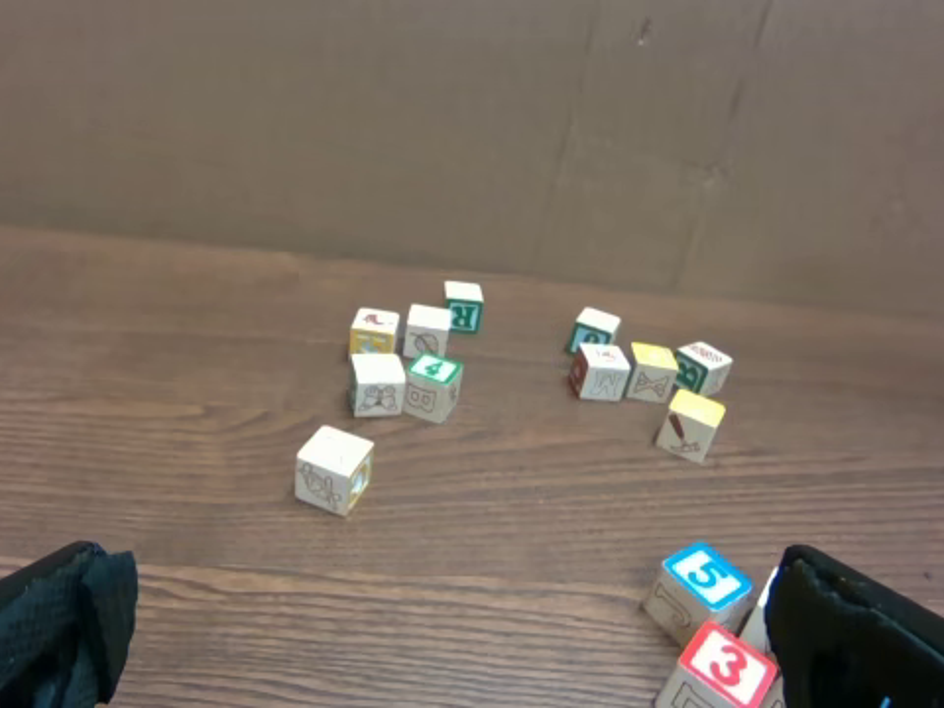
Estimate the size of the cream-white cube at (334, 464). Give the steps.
Physical span ≈ 3.9 cm
Opposite edges: (321, 506), (345, 434)
Span in pixels = √((345 − 321)² + (506 − 434)²) = 76 px
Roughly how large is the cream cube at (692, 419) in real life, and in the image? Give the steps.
Physical span ≈ 4.0 cm
Opposite edges: (678, 455), (702, 397)
Span in pixels = √((702 − 678)² + (455 − 397)²) = 63 px
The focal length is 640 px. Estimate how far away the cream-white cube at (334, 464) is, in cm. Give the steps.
Depth = focal length × physical span ÷ span in pixels = 640 × 3.9 ÷ 76 = 32.8 cm
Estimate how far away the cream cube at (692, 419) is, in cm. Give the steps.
Depth = focal length × physical span ÷ span in pixels = 640 × 4.0 ÷ 63 = 40.6 cm
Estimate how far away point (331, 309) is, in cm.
52.4
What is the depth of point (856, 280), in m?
0.651
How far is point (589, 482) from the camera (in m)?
0.377
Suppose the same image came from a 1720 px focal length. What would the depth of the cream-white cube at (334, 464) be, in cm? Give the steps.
Depth = focal length × physical span ÷ span in pixels = 1720 × 3.9 ÷ 76 = 88.3 cm
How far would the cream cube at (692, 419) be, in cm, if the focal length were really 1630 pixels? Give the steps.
Depth = focal length × physical span ÷ span in pixels = 1630 × 4.0 ÷ 63 = 103.5 cm
